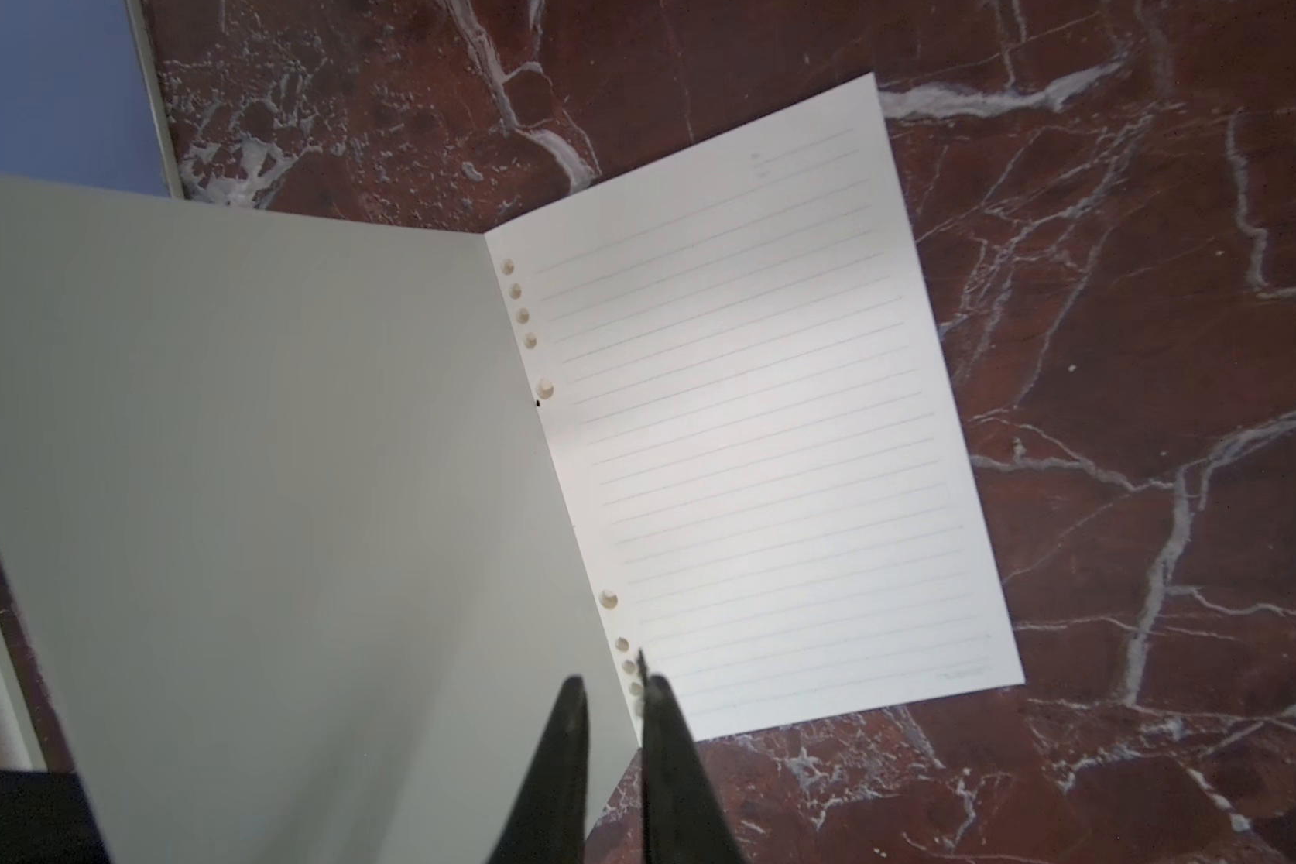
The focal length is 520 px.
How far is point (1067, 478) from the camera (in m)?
0.187
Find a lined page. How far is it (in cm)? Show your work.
Pixel: (719, 301)
Opposite edges: (679, 153), (819, 717)
Apparent size = sqrt((819 - 679)^2 + (717 - 153)^2) = 581 px
Actual size ≈ 21.5 cm
Distance from the camera = focal length * actual size / apparent size = 520 * 21.5 / 581 = 19.2 cm
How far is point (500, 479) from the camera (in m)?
0.176
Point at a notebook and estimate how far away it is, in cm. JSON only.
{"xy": [512, 526], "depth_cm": 17.6}
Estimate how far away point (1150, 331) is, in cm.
17.6
